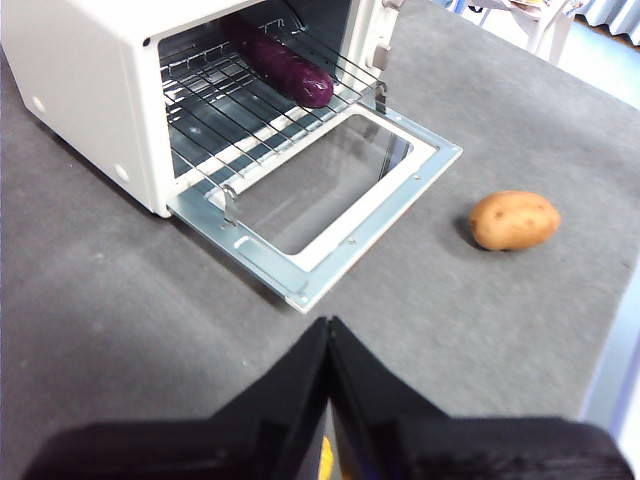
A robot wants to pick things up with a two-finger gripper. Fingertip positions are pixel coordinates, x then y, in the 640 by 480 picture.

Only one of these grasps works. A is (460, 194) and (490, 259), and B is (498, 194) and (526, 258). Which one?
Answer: B

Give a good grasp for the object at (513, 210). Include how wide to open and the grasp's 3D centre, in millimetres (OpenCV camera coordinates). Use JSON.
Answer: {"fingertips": [[470, 203], [547, 247]], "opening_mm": 90, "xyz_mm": [193, -17, 487]}

